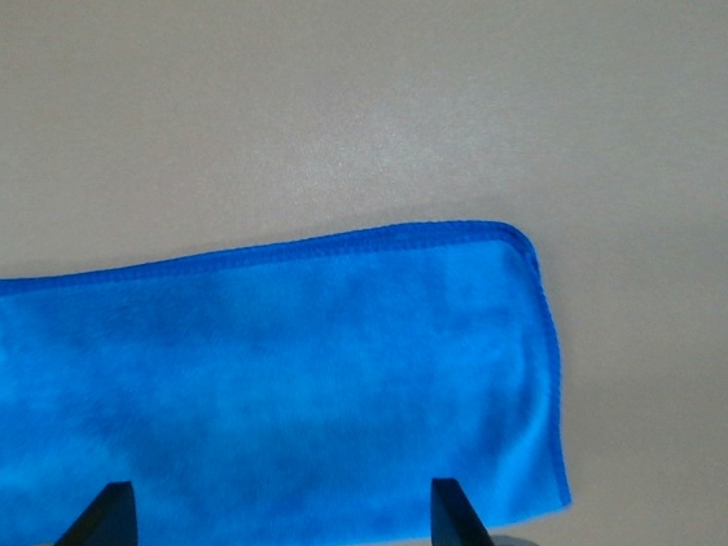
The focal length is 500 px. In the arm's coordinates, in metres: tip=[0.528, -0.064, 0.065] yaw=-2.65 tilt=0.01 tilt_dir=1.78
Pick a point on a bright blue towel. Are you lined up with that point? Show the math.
Bright blue towel: pixel (280, 392)
Where the gripper would land: (292, 412)
Gap right in the picture: about -0.005 m
Gap up in the picture: about 0.010 m
Picture right, in the arm's axes = (cos(yaw), sin(yaw)) = (cos(-2.65), sin(-2.65)) = (-0.882, -0.472)
Picture up, in the arm's axes = (-sin(yaw), cos(yaw)) = (0.472, -0.882)
Move = gap right * picture right + gap up * picture up = -0.005 * (-0.882, -0.472) + 0.010 * (0.472, -0.882) = (0.009, -0.006) m
Target = tip + move = (0.528, -0.064) + (0.009, -0.006) = (0.537, -0.070) m
Length of the move = sqrt(0.009^2 + (-0.006)^2) = 0.011 m
Lined up (within 0.02 m)? 0.011 < 0.02, so yes
